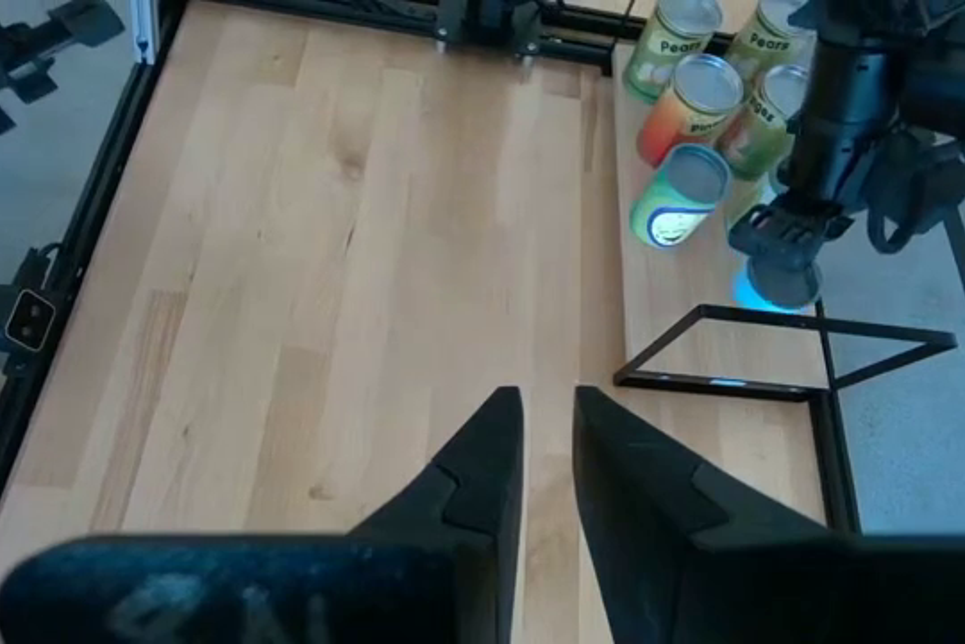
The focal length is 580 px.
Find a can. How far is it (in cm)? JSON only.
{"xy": [687, 188], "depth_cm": 51.1}
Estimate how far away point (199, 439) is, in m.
0.49
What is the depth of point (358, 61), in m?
0.68
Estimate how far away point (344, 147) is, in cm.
63.0
